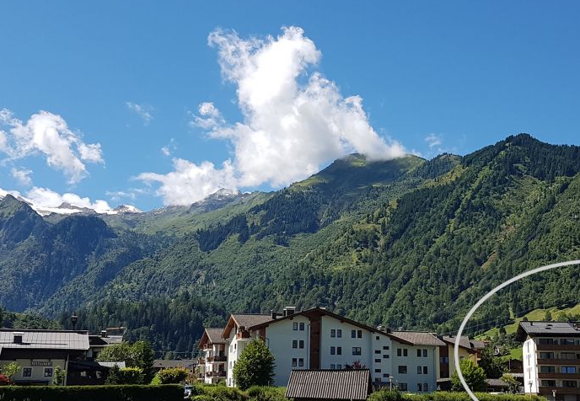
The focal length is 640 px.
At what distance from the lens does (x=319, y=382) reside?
42423mm

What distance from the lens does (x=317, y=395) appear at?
1635 inches

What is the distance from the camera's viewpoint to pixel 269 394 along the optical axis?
62.3 metres

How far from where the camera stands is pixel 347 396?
4054 centimetres

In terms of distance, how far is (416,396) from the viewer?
212 feet

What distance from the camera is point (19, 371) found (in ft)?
268

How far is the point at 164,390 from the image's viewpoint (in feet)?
190
